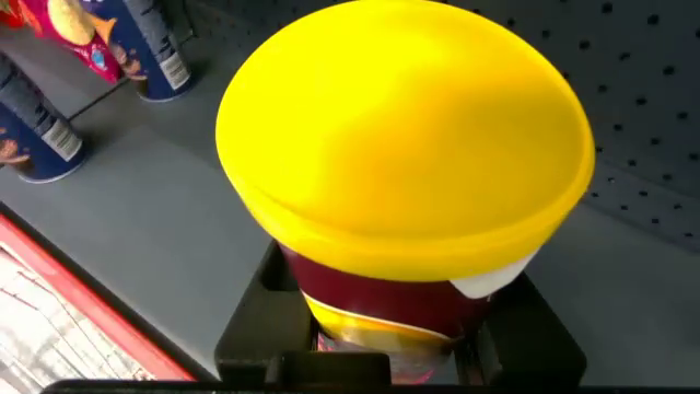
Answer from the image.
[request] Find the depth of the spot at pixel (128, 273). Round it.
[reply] 29 cm
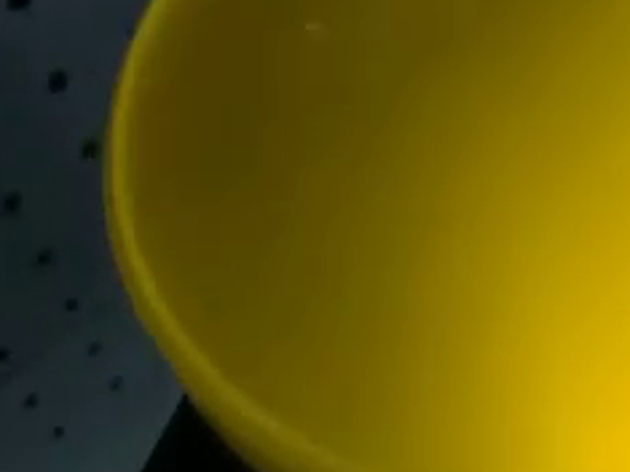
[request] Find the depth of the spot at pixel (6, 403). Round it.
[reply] 30 cm
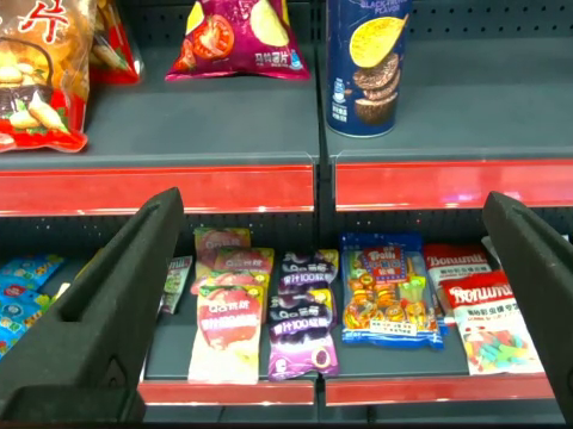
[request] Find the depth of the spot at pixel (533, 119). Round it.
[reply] 35 cm
